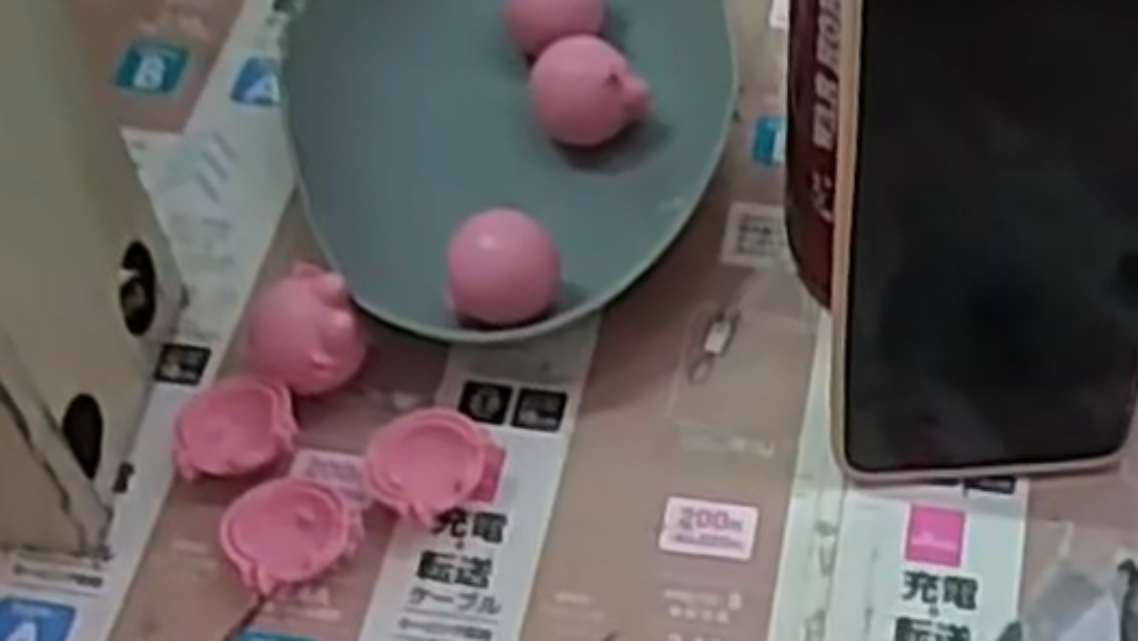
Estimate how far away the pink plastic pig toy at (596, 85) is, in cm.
47.3
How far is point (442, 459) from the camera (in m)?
0.405
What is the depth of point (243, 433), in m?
0.408
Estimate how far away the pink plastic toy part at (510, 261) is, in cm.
43.4
